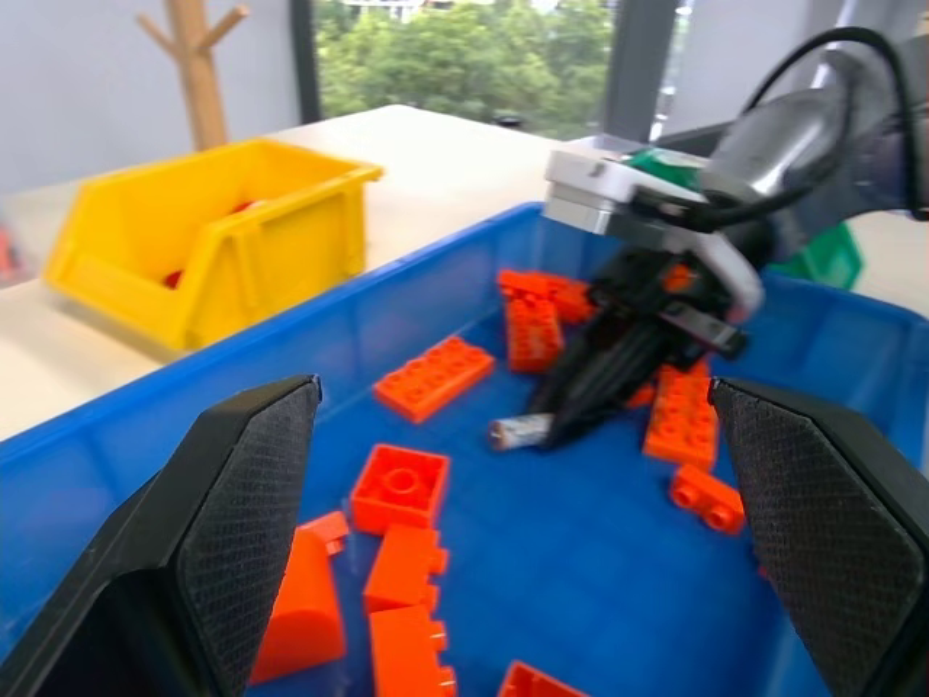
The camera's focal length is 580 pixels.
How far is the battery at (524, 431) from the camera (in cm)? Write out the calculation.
Physical span ≈ 2.7 cm
Opposite edges: (490, 437), (548, 427)
Span in pixels = √((548 - 490)² + (437 - 427)²) = 59 px
Depth = focal length × physical span / span in pixels = 580 × 2.7 / 59 = 26.5 cm
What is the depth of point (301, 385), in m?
0.095
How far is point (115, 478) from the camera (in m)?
0.201
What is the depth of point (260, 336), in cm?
23.3
